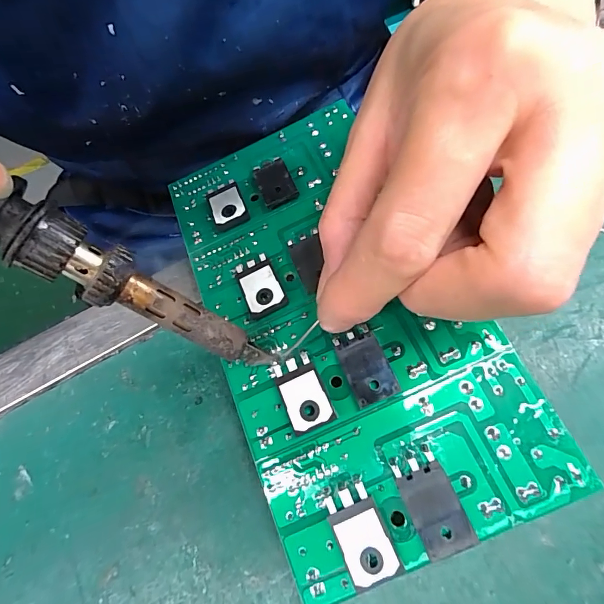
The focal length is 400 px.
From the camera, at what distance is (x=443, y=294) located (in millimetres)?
93

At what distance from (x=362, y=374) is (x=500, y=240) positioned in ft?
0.240

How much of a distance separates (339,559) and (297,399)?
0.157ft

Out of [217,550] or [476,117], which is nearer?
[476,117]

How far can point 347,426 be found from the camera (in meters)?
0.140

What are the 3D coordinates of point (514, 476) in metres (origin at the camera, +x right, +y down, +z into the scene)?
(0.064, 0.052, 0.130)

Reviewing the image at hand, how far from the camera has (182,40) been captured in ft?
0.500

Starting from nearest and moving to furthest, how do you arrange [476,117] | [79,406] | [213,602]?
[476,117], [213,602], [79,406]

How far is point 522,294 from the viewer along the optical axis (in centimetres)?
7.7

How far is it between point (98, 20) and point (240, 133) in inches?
3.59

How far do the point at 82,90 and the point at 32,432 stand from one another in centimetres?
14.4

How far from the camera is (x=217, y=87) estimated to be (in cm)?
18.4

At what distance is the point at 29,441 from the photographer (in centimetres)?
15.6

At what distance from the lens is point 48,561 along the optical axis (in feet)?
0.469

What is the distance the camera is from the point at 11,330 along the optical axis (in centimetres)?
102.3

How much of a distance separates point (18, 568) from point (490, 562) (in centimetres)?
15.9

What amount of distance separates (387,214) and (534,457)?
94mm

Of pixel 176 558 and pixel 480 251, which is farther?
pixel 176 558

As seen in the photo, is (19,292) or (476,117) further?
(19,292)

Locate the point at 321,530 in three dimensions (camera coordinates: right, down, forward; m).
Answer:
(0.006, 0.071, 0.134)

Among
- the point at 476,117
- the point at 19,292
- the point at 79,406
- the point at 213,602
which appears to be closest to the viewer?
the point at 476,117

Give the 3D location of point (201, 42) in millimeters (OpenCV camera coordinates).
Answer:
(-43, -111, 157)

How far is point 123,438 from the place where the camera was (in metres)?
0.158
